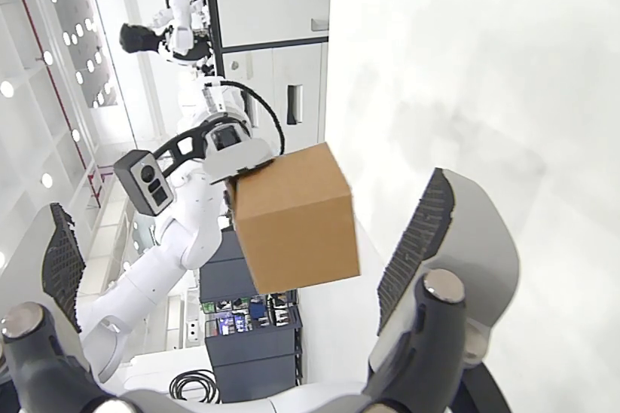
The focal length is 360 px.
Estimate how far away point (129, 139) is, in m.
6.196
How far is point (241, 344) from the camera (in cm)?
418.8
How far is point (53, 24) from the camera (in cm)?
551.2
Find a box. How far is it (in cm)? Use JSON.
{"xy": [292, 209], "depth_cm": 24.3}
